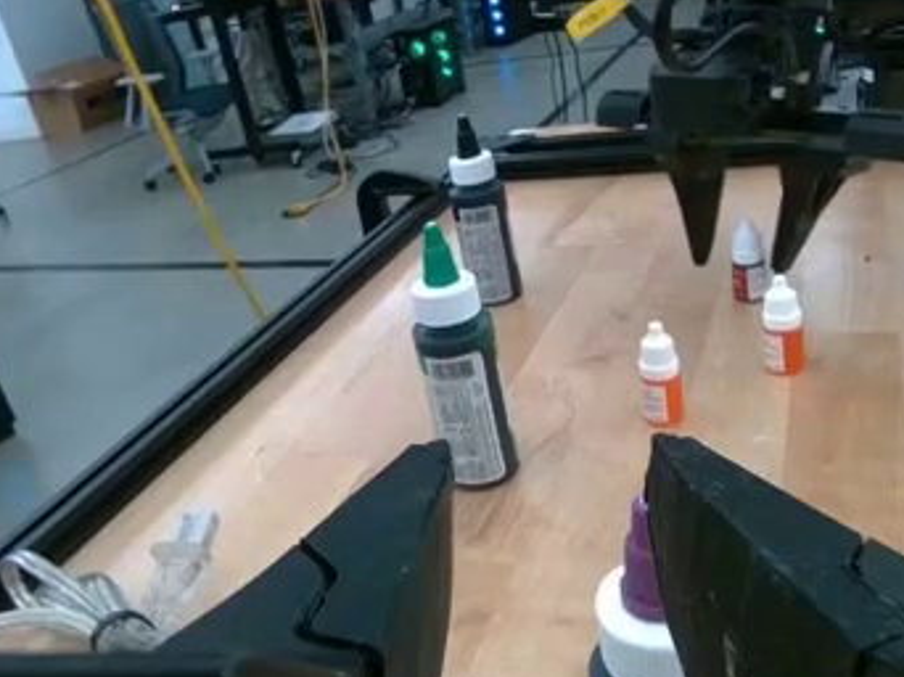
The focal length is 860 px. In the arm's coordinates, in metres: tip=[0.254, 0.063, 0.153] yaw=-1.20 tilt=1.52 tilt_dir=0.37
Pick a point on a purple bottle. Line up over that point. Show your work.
Purple bottle: pixel (638, 617)
Going straight down, the gripper lands: below the picture
Gap right in the picture ≈ 0.017 m
Gap up in the picture ≈ 0.073 m
Picture right, in the arm's axes = (cos(yaw), sin(yaw)) = (cos(-1.20), sin(-1.20)) = (0.362, -0.932)
Picture up, in the arm's axes = (-sin(yaw), cos(yaw)) = (0.932, 0.362)
Move = gap right · picture right + gap up · picture up = 0.017 · (0.362, -0.932) + 0.073 · (0.932, 0.362) = (0.074, 0.011) m
Goal = tip + move = (0.254, 0.063) + (0.074, 0.011) = (0.328, 0.074) m
Length of the move = √(0.074² + 0.011²) = 0.075 m
Already lined up (within 0.02 m)? 0.075 ≥ 0.02, so no
